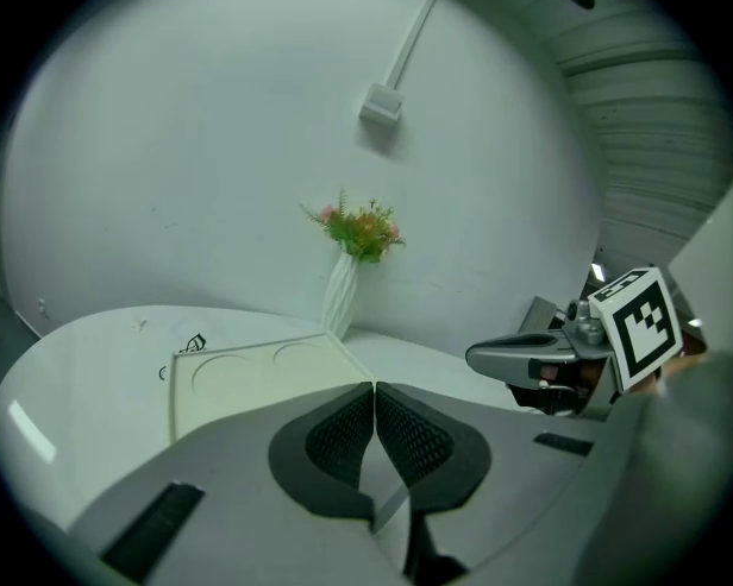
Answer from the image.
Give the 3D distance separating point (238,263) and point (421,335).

That's roughly 59.0 centimetres.

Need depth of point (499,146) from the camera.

I'd estimate 40.9 centimetres.

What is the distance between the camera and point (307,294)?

45.5 centimetres or so.

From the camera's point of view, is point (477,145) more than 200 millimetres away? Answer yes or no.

yes

